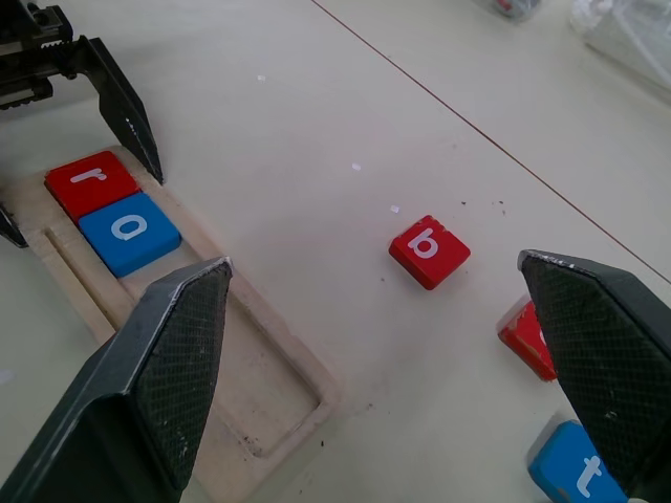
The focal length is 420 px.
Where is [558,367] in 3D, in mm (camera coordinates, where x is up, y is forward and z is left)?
(-25, 87, -48)

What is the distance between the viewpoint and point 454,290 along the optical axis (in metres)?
0.20

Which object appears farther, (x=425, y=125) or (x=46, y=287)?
(x=425, y=125)

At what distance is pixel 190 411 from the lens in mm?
74

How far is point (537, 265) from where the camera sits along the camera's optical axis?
9.4cm

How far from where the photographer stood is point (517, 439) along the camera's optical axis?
16.8cm

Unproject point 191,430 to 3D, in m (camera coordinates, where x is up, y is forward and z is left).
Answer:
(-0.033, 0.074, 0.025)

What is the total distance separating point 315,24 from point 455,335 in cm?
25.1

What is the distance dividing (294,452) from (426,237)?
117 mm

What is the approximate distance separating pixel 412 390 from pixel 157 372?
13.1 centimetres

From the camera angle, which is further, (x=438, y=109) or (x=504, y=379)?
(x=438, y=109)

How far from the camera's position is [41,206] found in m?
0.18

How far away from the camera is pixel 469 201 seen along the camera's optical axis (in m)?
0.24

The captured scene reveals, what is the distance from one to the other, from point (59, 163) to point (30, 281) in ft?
0.22

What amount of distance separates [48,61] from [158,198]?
8.0 cm

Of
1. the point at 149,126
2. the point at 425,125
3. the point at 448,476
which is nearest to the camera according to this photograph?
the point at 448,476

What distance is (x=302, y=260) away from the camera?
0.646ft

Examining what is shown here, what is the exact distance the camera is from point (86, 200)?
18.5 cm

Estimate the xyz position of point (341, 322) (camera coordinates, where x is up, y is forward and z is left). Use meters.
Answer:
(-0.032, 0.183, -0.005)

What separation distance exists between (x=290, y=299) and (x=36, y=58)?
0.524ft

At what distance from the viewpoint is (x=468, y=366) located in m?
0.18

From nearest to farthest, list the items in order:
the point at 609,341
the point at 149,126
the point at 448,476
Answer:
the point at 609,341 → the point at 448,476 → the point at 149,126

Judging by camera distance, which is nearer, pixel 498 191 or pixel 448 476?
pixel 448 476
